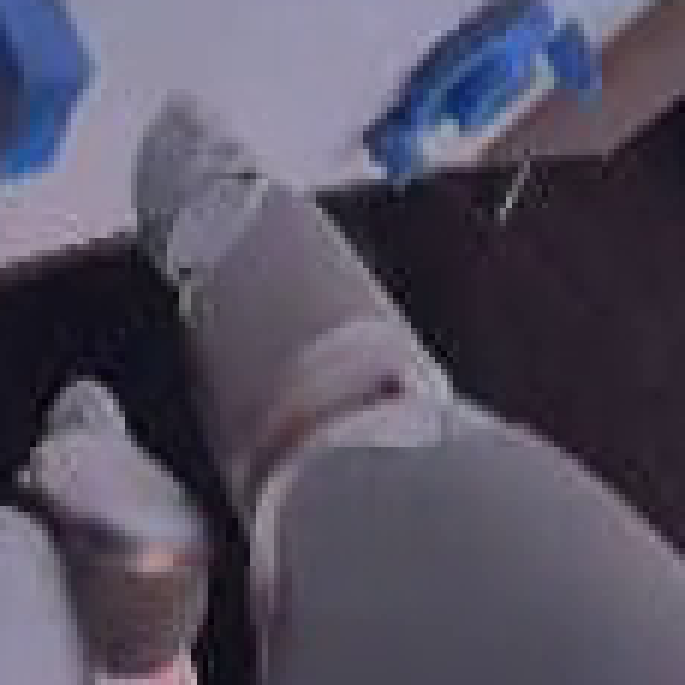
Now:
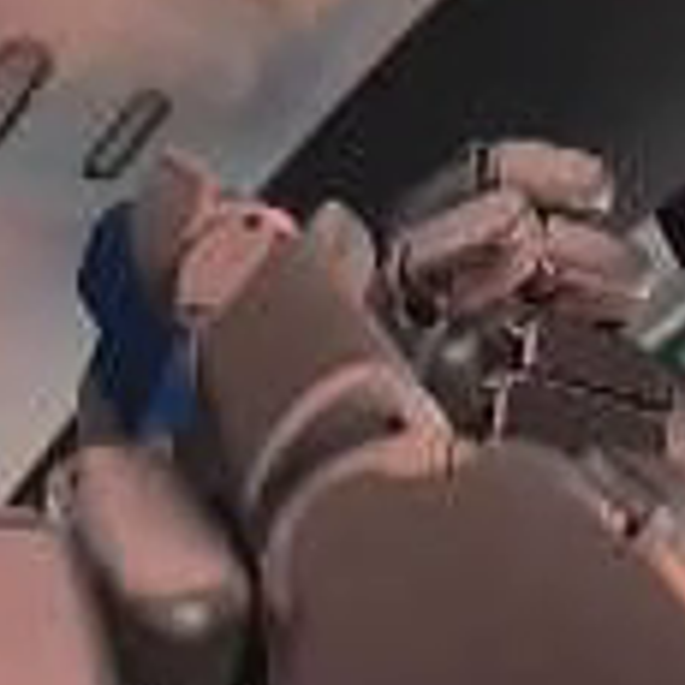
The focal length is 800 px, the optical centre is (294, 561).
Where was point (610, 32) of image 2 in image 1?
out of view
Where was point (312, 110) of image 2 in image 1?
out of view
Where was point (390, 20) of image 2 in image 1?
out of view
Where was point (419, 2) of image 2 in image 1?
out of view
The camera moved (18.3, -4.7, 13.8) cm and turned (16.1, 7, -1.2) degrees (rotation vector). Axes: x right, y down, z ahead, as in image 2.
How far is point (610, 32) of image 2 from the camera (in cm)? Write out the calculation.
Same point in image 1: out of view, so can't triangulate
Depth ≈ 26.7 cm
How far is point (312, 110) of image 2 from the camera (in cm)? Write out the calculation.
Same point in image 1: out of view, so can't triangulate
Depth ≈ 21.4 cm
